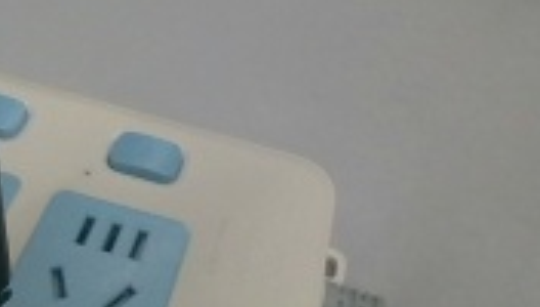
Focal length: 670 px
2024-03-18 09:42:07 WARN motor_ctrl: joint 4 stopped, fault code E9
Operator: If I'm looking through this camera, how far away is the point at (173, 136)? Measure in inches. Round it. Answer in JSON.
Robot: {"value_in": 7}
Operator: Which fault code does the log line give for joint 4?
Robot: E9
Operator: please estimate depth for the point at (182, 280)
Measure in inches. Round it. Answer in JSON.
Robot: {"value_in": 6}
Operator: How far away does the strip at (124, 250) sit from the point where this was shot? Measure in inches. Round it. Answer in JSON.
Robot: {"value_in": 6}
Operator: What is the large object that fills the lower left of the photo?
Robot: It is a white power strip.
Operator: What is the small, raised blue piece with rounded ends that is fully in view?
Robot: It looks like a push button or switch.
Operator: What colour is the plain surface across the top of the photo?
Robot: Grey
